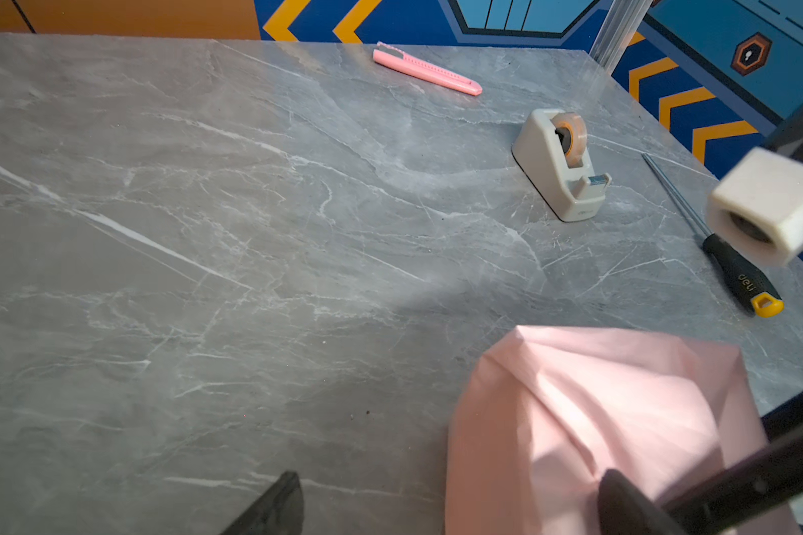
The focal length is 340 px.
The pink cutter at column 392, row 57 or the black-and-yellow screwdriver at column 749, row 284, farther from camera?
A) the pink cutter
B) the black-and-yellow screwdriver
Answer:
A)
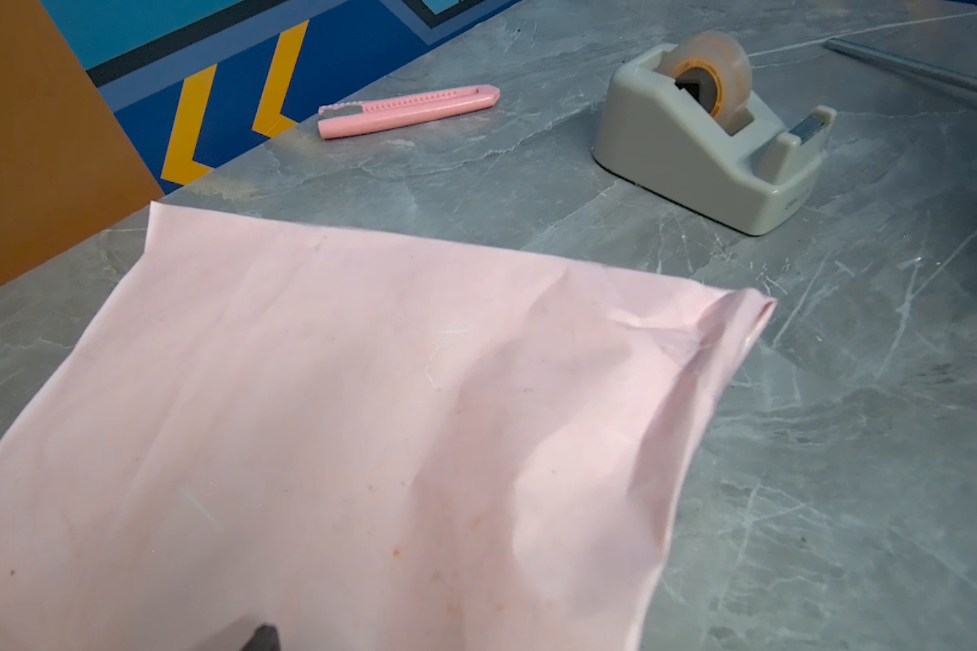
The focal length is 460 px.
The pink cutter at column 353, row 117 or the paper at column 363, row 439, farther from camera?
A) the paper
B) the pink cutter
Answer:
B)
